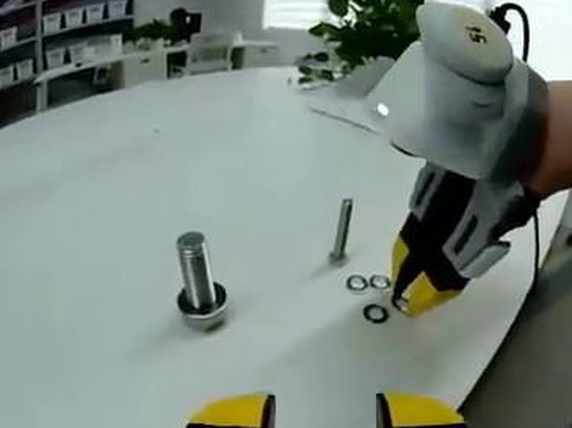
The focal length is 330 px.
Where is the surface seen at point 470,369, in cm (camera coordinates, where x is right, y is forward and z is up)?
(13.0, 18.9, -10.8)

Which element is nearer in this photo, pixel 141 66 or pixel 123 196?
pixel 123 196

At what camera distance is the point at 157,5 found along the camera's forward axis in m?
3.837

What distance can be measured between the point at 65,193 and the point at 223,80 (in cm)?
76.7

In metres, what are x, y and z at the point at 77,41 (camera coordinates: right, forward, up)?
(-3.018, 3.578, 2.518)

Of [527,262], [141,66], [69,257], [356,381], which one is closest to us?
[356,381]

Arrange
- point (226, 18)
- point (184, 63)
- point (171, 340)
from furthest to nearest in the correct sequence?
point (226, 18) → point (184, 63) → point (171, 340)

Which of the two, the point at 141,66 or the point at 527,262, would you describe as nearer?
the point at 527,262

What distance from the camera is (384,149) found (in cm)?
53.5

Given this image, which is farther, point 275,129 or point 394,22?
point 394,22

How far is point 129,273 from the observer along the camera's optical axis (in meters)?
0.260

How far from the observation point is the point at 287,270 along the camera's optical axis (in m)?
0.274

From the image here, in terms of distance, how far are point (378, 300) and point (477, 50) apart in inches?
7.85

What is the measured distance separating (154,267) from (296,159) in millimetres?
270

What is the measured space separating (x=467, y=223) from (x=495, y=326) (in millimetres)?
121

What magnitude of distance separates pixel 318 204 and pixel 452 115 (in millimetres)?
253

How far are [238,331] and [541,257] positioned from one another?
0.344 metres

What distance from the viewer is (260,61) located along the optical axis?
2.975 meters

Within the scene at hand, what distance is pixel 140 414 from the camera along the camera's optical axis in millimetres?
158

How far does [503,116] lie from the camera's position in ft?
0.373

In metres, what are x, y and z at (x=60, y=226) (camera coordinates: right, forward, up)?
(-0.257, 0.312, -0.007)

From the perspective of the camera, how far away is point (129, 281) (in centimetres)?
25.2

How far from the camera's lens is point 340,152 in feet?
1.658
